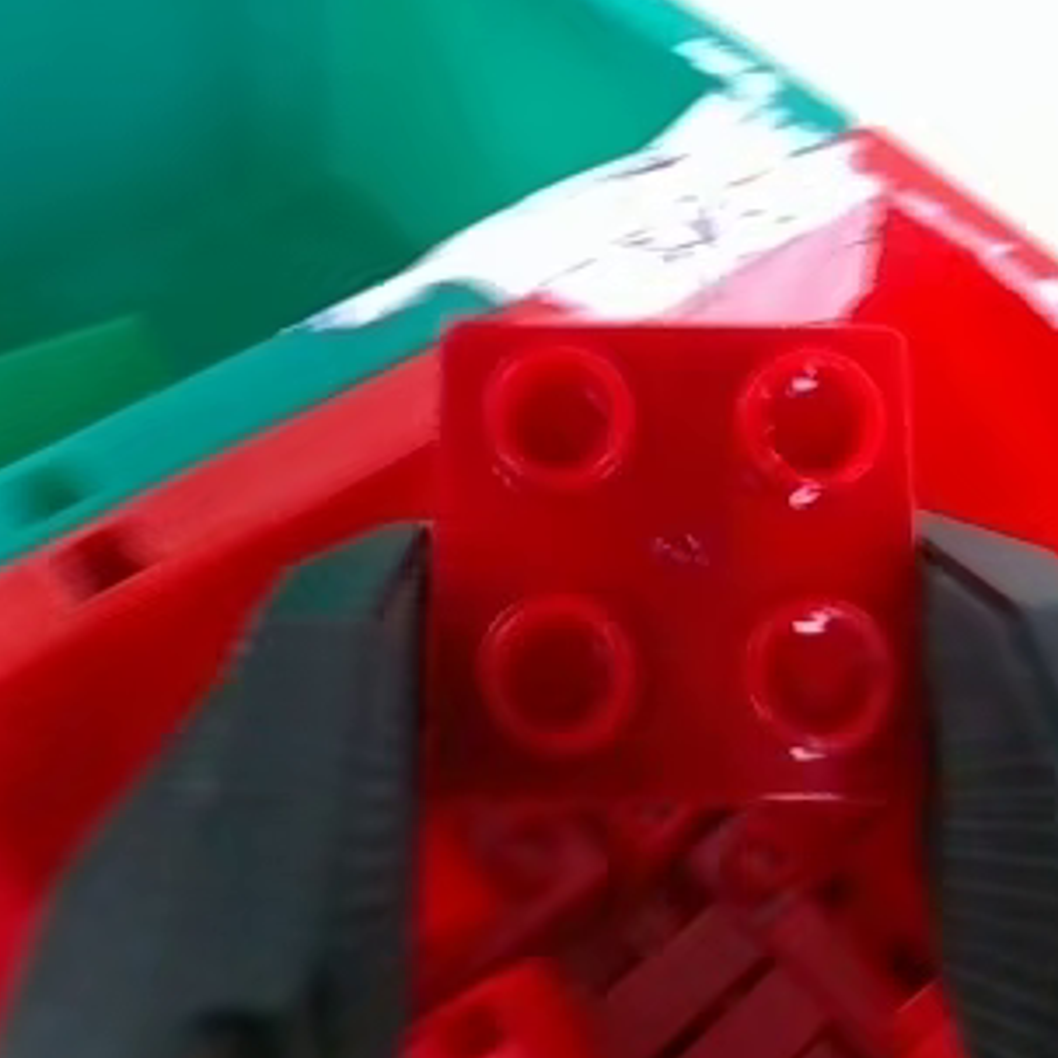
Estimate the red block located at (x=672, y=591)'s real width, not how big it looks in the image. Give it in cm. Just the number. 3.0
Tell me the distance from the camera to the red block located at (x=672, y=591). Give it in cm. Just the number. 8.8
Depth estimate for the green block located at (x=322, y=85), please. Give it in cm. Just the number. 26.8
